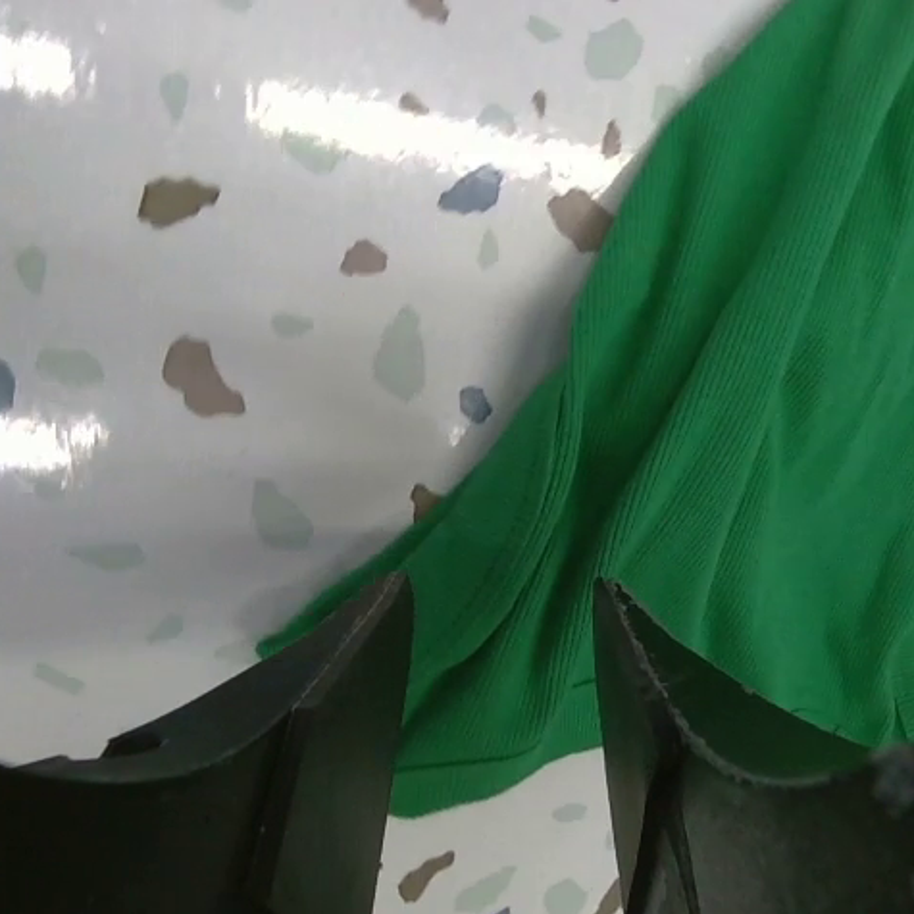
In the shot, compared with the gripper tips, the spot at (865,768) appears lower.
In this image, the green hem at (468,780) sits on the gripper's left.
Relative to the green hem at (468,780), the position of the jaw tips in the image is higher.
